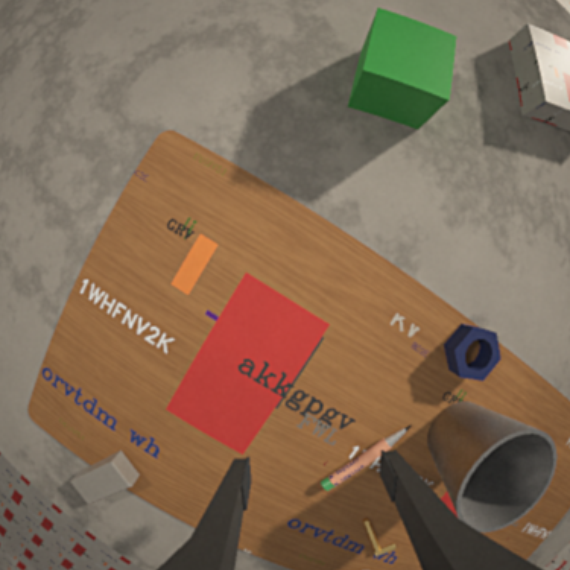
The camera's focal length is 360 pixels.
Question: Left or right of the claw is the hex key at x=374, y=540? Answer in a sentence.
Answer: I'd say right.

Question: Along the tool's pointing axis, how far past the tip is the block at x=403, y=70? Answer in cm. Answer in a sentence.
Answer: That'd be 5.0 cm.

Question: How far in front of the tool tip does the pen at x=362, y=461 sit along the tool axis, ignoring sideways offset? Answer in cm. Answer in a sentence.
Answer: It's 9.9 cm.

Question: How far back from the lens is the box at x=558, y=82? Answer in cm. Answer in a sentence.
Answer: I'd estimate 20.8 cm.

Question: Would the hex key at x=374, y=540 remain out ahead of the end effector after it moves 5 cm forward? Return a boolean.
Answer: True

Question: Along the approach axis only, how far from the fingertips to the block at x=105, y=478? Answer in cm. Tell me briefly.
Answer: 8.3 cm more.

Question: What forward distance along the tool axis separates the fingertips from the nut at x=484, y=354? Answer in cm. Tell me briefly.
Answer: 10.0 cm forward.

